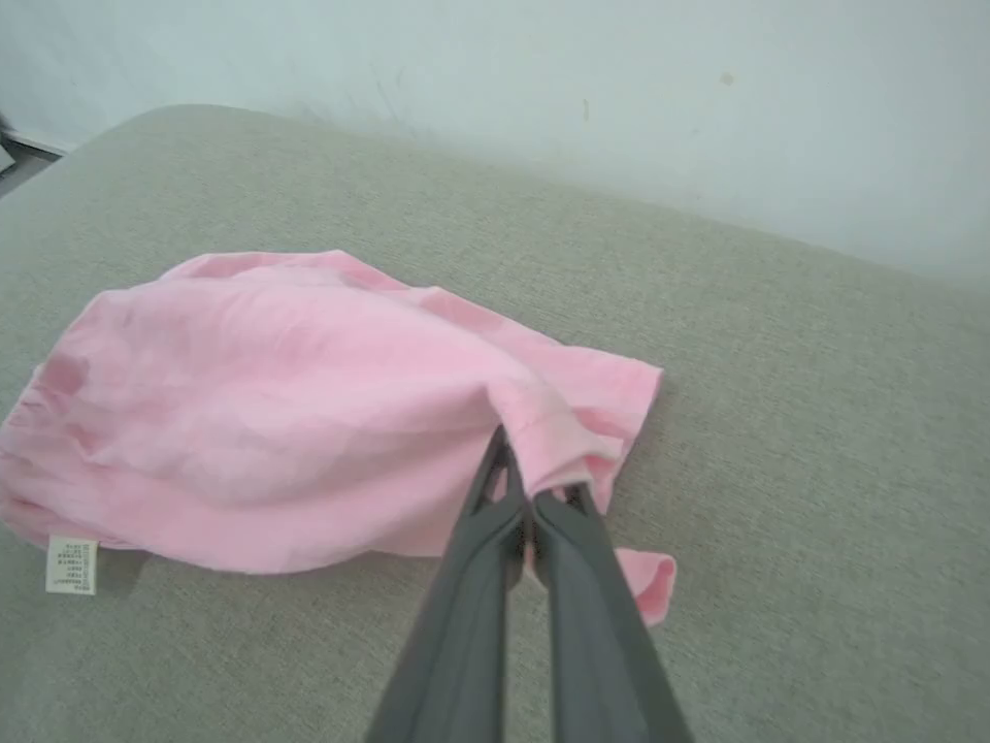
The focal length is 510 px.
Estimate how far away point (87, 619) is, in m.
0.230
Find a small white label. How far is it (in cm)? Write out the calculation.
Pixel: (71, 553)
Edge pixels: (69, 593), (73, 538)
Size in pixels = √((73 - 69)² + (593 - 538)²) = 55 px
Physical size ≈ 2.6 cm
Distance = focal length × physical size / size in pixels = 510 × 2.6 / 55 = 24.1 cm
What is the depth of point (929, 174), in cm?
37.3
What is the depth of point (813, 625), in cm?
18.6
